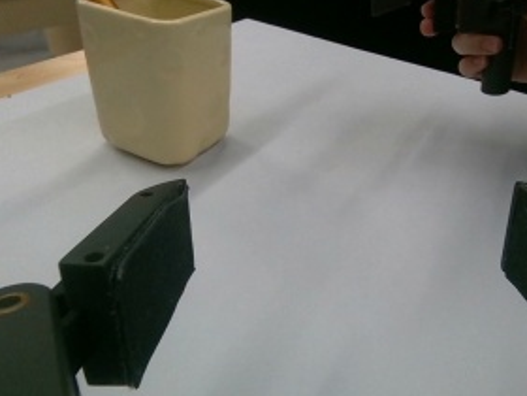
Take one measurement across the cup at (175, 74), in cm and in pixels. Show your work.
Physical size: about 9.9 cm
Endpoints: (89, 74), (230, 74)
Size in the image = 230 - 89 = 141 px
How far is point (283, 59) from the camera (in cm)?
52.8
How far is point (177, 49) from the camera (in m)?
0.260
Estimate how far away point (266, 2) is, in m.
0.907
